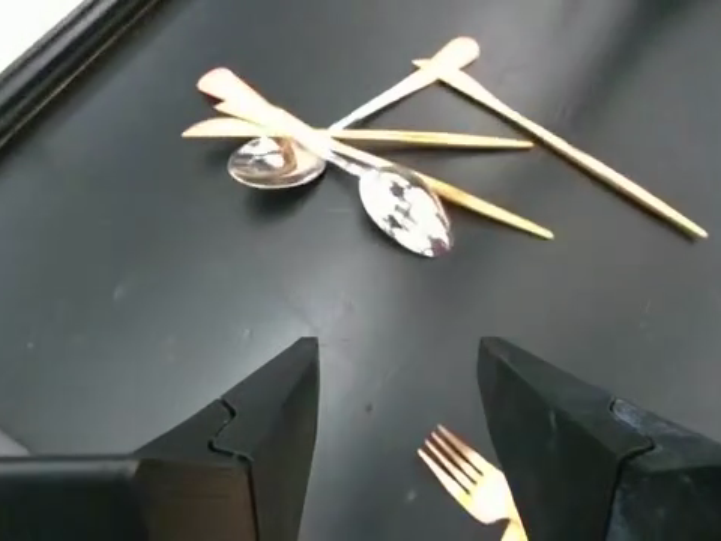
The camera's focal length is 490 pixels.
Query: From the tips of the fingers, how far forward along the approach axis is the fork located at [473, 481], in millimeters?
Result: About 96 millimeters.
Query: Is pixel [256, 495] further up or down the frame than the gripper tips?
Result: In the frame, pixel [256, 495] appears further down.
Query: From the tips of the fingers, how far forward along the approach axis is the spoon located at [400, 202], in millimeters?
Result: About 191 millimeters.
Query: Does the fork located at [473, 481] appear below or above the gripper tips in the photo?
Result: In the photo, the fork located at [473, 481] is below the gripper tips.
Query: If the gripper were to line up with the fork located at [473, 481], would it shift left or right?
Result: I'm going with right.
